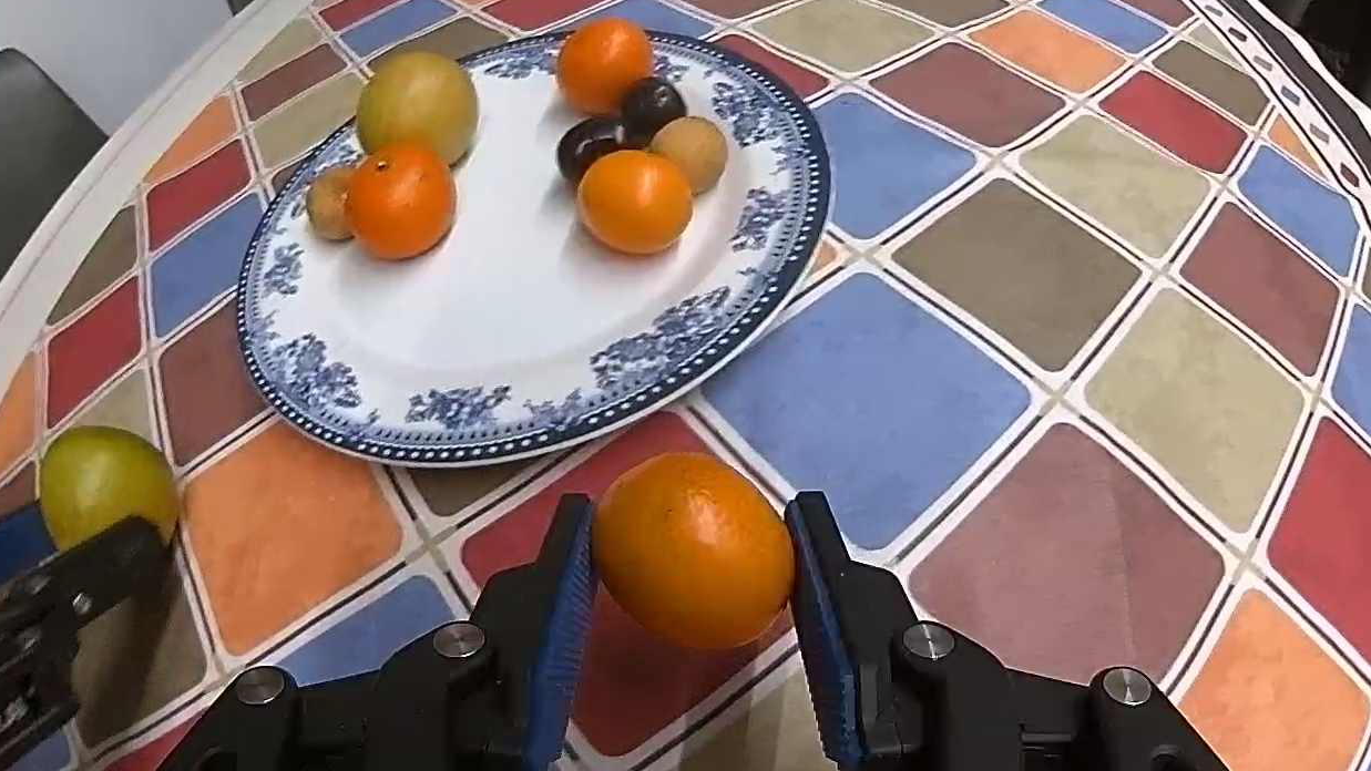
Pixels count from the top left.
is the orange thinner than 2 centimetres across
no
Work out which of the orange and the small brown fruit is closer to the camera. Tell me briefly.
The orange.
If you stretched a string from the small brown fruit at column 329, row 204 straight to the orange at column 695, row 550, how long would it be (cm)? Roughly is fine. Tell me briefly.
19 centimetres or so.
